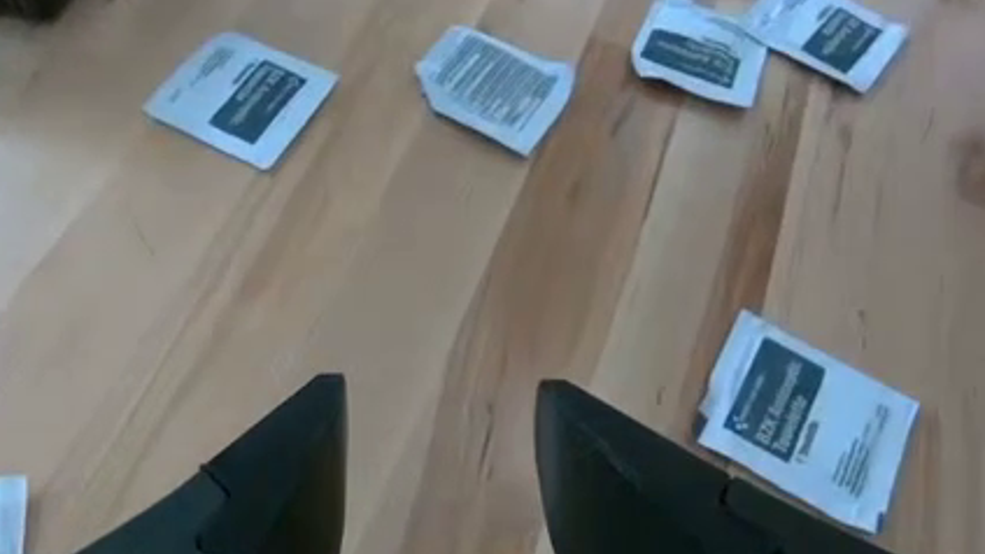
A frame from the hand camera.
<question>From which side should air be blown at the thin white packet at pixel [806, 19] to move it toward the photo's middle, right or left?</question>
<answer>right</answer>
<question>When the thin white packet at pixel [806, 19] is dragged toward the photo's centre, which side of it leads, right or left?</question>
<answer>left</answer>
